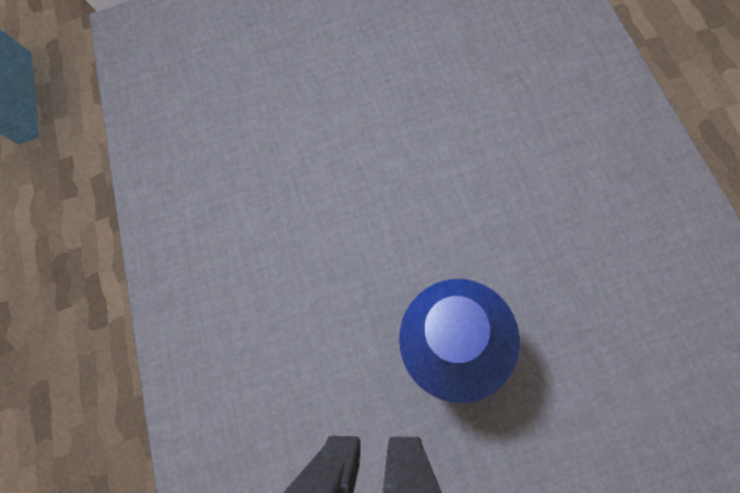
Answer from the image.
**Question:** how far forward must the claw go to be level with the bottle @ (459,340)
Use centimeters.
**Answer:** 10.9 centimeters

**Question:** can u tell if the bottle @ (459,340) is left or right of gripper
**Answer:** Right

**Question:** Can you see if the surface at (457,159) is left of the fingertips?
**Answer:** No

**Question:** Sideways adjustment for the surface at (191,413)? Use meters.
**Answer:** 0.172 meters to the left

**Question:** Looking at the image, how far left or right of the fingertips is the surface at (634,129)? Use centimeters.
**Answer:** 20.7 centimeters to the right

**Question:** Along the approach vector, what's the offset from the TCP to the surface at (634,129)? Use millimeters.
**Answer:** 341 millimeters

